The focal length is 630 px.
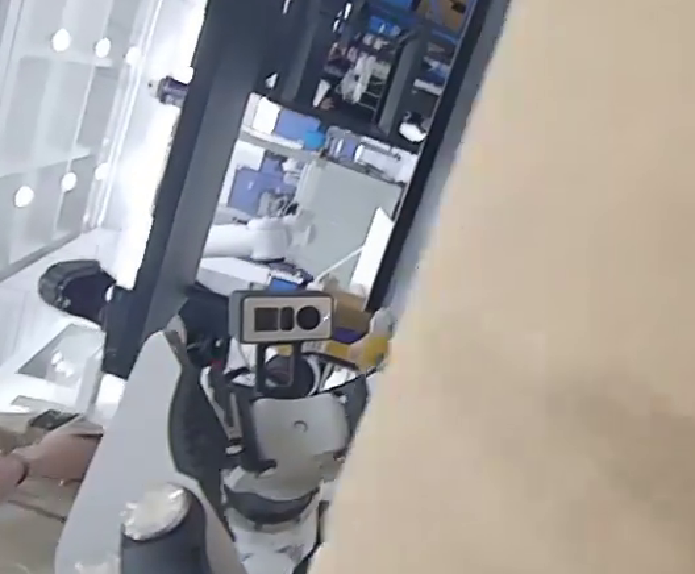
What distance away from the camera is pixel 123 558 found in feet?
0.272

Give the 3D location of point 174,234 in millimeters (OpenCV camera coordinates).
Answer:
(-213, -59, 899)

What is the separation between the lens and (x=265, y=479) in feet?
1.326

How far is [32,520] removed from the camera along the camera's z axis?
959mm

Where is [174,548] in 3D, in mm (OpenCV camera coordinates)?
(-19, 30, 81)

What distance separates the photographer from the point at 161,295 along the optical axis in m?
0.955

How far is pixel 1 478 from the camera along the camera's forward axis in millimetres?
953

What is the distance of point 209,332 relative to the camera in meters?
1.681

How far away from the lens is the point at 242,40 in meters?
0.880

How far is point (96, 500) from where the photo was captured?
98 mm

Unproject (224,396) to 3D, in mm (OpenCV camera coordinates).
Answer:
(-70, 68, 414)

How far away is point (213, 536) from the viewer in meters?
0.085
